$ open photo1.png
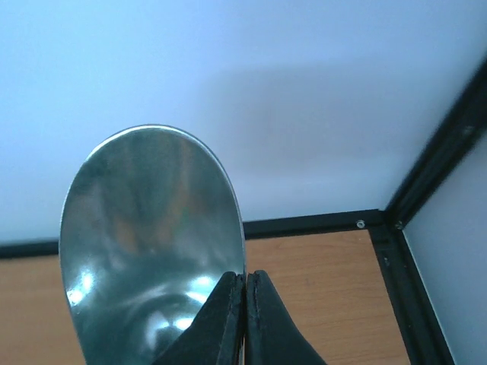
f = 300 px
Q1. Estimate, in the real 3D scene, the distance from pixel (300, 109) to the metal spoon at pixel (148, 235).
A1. 21.0 cm

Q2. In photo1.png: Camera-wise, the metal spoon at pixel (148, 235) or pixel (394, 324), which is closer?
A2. The metal spoon at pixel (148, 235)

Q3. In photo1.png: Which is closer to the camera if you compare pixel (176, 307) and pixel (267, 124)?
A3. Pixel (176, 307)

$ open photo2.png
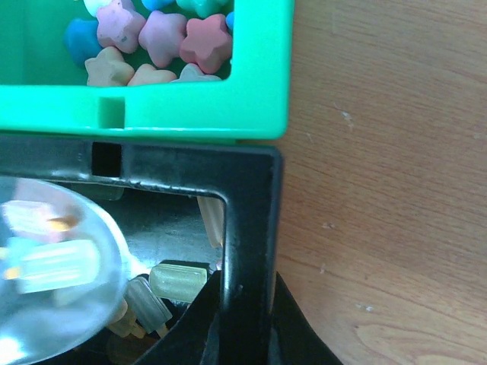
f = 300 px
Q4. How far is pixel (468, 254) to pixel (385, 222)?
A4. 3.3 cm

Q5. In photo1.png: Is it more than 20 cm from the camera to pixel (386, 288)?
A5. Yes

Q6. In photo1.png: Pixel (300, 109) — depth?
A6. 29.4 cm

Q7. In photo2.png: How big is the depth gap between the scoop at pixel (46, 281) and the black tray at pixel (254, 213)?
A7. 2.8 cm

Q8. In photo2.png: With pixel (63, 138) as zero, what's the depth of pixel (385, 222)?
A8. 5.6 cm

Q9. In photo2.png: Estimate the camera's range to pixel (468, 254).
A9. 11.8 cm

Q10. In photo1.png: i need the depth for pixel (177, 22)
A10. 21.7 cm

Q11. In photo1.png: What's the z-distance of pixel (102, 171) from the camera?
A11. 12.9 cm

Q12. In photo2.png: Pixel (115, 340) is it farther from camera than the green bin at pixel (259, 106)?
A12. Yes

